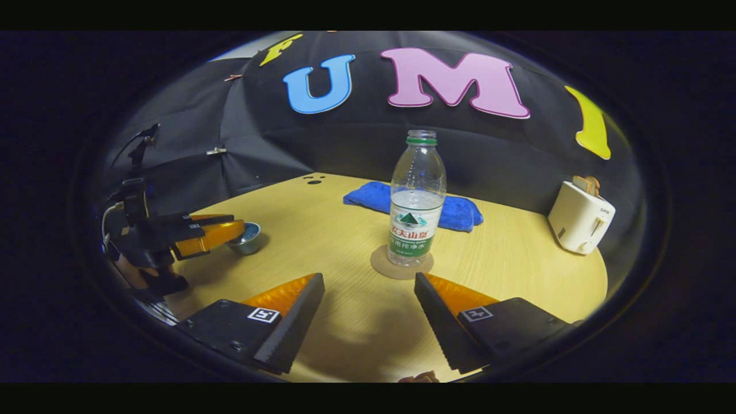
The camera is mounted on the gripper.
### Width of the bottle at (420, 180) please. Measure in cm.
6.1

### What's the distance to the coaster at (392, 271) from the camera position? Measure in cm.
24.9

